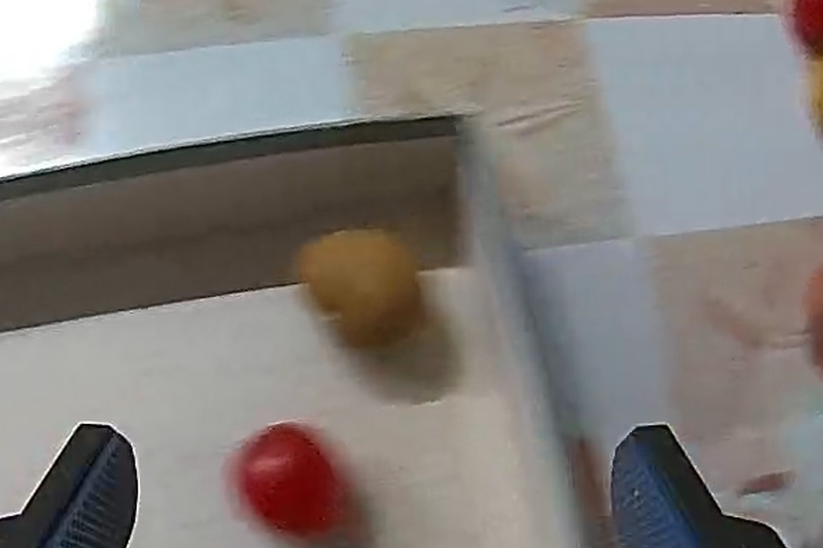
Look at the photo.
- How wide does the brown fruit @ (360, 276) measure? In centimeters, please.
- Roughly 2.3 centimeters.
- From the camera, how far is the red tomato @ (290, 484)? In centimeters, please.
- About 15.8 centimeters from the camera.
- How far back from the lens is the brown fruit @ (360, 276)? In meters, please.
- I'd say 0.174 meters.
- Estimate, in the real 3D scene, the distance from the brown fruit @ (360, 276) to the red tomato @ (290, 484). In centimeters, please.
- Around 4.4 centimeters, point to point.
